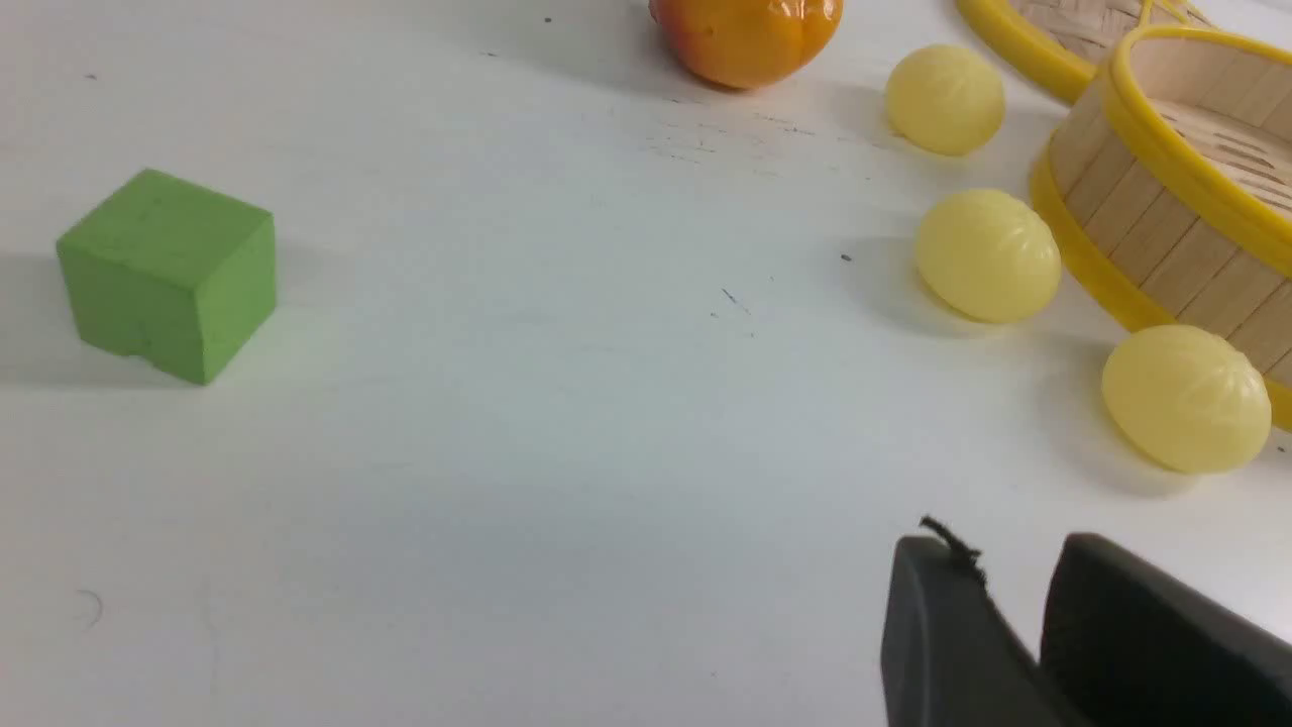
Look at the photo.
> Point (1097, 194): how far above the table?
0.028 m
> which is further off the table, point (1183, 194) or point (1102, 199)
point (1183, 194)
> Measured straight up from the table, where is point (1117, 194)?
0.035 m
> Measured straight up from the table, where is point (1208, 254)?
0.041 m
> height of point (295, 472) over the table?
0.000 m
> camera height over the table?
0.197 m
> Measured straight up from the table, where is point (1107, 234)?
0.020 m
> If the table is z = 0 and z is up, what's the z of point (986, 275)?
0.023 m
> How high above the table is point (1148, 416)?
0.018 m
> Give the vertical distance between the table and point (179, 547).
0.000 m
